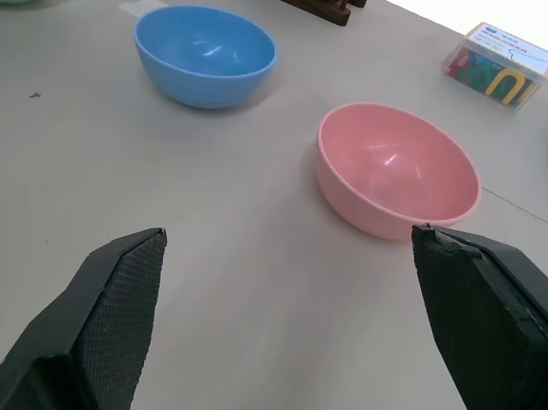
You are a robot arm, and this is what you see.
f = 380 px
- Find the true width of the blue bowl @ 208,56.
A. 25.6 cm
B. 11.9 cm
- B
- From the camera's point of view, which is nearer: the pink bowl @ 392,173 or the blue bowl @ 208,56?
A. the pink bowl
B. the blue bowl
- A
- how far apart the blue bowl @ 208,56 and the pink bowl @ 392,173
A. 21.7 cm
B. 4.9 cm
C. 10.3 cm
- A
